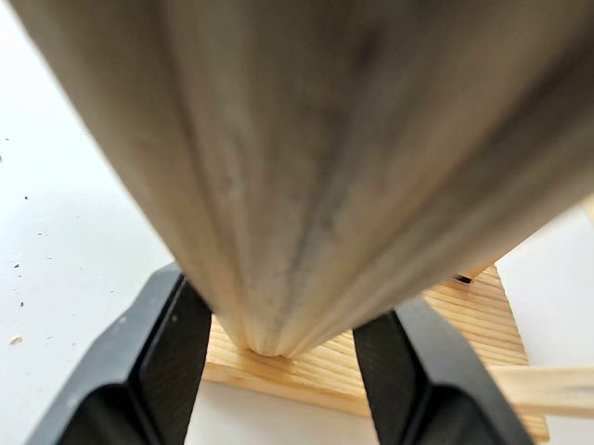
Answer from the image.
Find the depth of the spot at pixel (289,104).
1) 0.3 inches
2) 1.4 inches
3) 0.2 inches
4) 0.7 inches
2
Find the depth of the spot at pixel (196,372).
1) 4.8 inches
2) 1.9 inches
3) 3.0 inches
3
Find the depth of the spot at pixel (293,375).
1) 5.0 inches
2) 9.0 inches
1
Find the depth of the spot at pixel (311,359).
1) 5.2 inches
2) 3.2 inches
1
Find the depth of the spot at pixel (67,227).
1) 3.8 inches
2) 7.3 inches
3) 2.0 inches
2
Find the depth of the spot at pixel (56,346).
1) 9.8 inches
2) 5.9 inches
2
